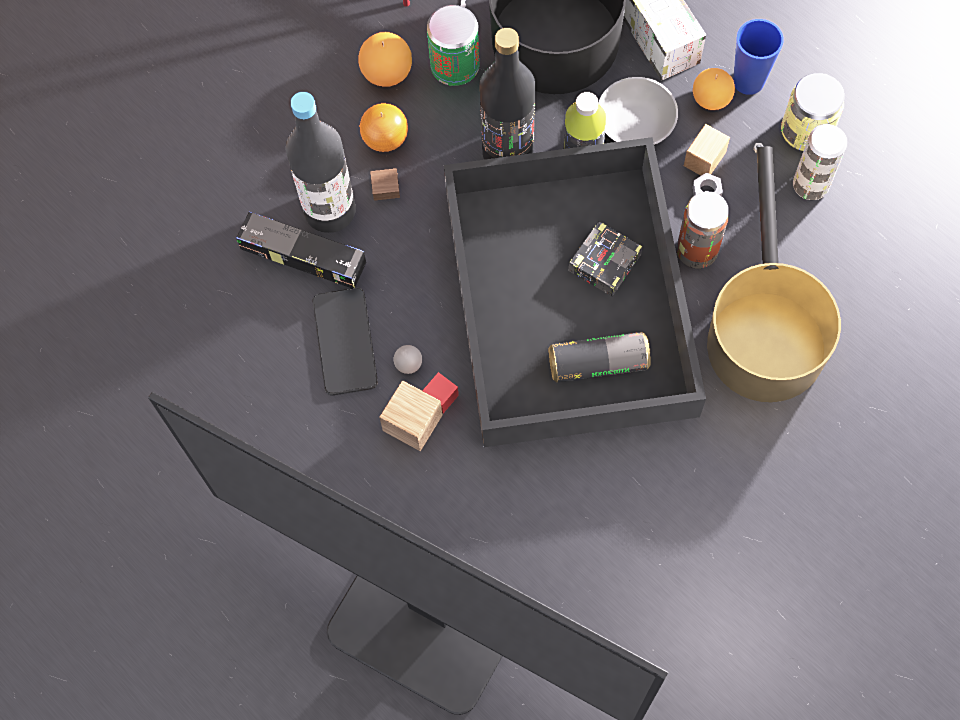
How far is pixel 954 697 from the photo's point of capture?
76.34 inches

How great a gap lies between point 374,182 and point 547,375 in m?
0.385

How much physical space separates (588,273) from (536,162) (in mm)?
177

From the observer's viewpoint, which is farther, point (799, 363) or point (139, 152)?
point (139, 152)

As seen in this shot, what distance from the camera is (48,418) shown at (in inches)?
82.83

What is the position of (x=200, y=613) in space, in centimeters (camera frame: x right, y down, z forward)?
(-36.9, 33.5, 200.0)

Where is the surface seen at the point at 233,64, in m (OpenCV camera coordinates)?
(-0.375, -0.449, 2.304)

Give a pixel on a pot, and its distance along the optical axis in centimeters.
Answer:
(772, 317), 213.0 centimeters

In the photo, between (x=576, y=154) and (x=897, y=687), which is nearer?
(x=897, y=687)

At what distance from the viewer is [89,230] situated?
7.243ft

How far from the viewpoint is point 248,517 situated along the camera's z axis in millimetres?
2046

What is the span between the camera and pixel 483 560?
6.619ft

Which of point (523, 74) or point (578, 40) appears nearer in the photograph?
point (523, 74)

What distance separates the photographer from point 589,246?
214.5 centimetres

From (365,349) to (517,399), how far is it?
0.225 metres

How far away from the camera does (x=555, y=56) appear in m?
2.170

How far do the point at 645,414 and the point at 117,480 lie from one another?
0.724 m

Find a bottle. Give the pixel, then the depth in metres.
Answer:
(584, 122), 2.122 metres

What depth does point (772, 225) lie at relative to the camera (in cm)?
207.1
